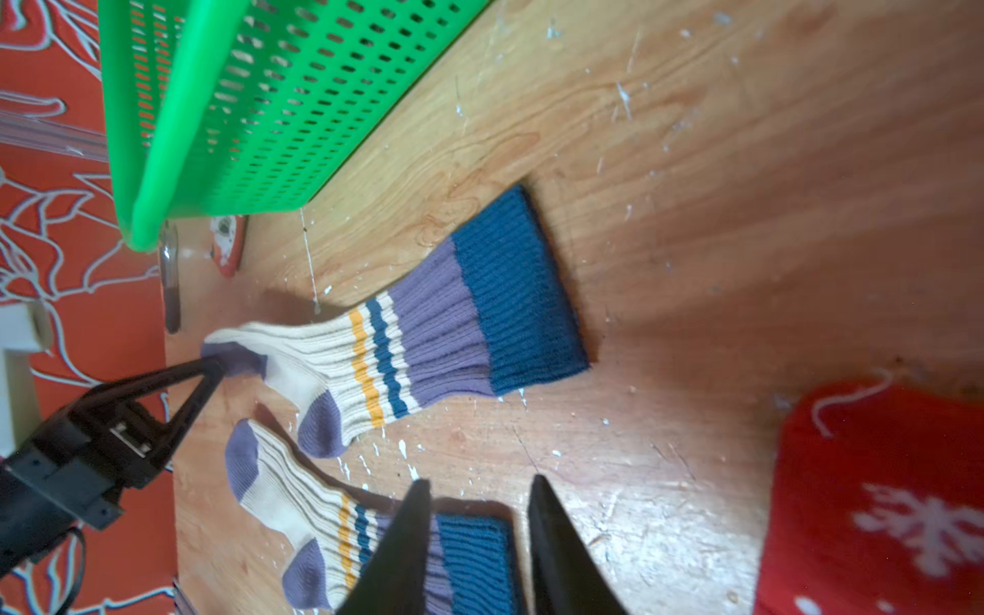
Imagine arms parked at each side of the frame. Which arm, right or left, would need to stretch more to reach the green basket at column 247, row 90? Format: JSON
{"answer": "right"}
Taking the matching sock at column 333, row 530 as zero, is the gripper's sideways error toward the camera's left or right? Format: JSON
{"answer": "right"}
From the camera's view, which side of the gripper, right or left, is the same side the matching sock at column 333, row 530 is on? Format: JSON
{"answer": "left"}
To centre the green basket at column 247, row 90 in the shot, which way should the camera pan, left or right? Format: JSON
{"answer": "left"}
